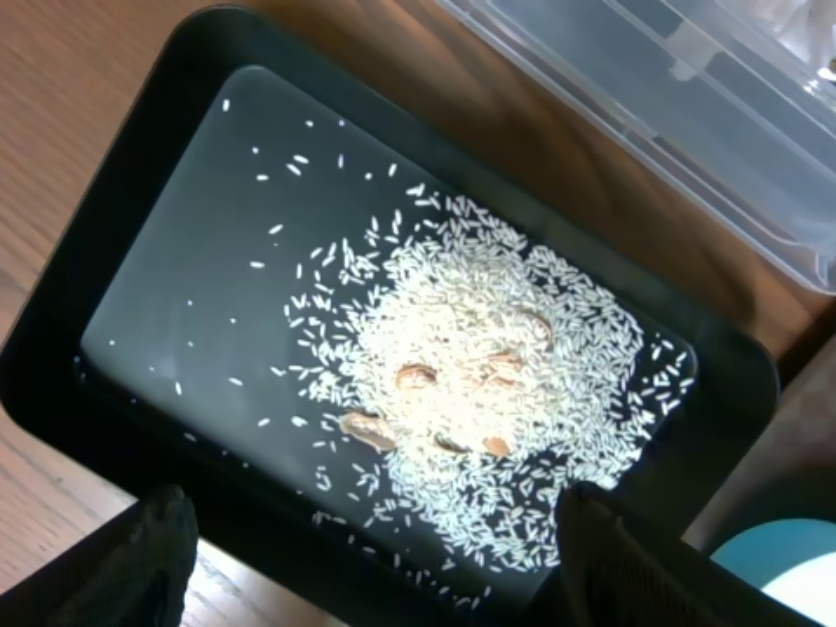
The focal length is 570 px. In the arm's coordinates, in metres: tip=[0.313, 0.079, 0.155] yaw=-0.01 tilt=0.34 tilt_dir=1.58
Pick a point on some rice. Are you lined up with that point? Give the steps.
Rice: at (486, 377)
Where the gripper would land: (371, 348)
Gap right in the picture ~ 0.050 m
Gap up in the picture ~ -0.009 m
Picture right, in the arm's axes = (cos(yaw), sin(yaw)) = (cos(-0.01), sin(-0.01)) = (1.000, -0.010)
Picture up, in the arm's axes = (-sin(yaw), cos(yaw)) = (0.010, 1.000)
Move = gap right * picture right + gap up * picture up = 0.050 * (1.000, -0.010) + (-0.009) * (0.010, 1.000) = (0.050, -0.009) m
New position = tip + move = (0.313, 0.079) + (0.050, -0.009) = (0.363, 0.070) m
Distance to move = sqrt(0.050**2 + (-0.009)**2) = 0.051 m
Lined up (within 0.02 m)? 0.051 >= 0.02, so no
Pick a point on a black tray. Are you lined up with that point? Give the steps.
Black tray: at (122, 262)
Where the gripper would land: (371, 348)
Gap right in the picture ~ -0.112 m
Gap up in the picture ~ 0.038 m
Picture right, in the arm's axes = (cos(yaw), sin(yaw)) = (cos(-0.01), sin(-0.01)) = (1.000, -0.010)
Picture up, in the arm's axes = (-sin(yaw), cos(yaw)) = (0.010, 1.000)
Move = gap right * picture right + gap up * picture up = -0.112 * (1.000, -0.010) + 0.038 * (0.010, 1.000) = (-0.112, 0.039) m
New position = tip + move = (0.313, 0.079) + (-0.112, 0.039) = (0.201, 0.118) m
Distance to move = sqrt((-0.112)**2 + 0.039**2) = 0.119 m
Lined up (within 0.02 m)? 0.119 >= 0.02, so no
